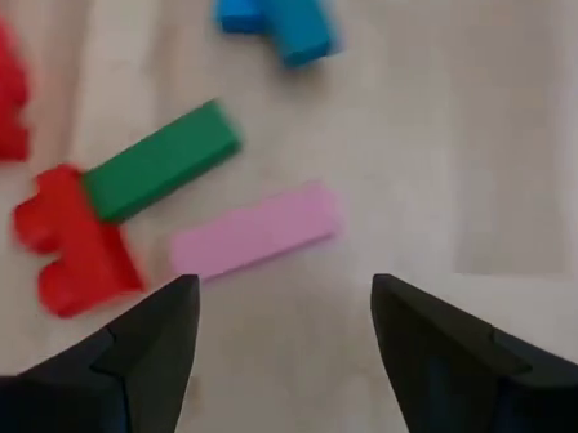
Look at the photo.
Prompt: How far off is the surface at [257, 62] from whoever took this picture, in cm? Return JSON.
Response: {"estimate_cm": 20.7}

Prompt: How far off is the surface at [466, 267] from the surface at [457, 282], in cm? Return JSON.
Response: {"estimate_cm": 0.8}

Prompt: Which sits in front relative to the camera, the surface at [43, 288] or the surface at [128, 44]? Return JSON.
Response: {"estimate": "surface at [43, 288]"}

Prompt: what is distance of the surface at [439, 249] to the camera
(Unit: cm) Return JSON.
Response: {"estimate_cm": 19.3}

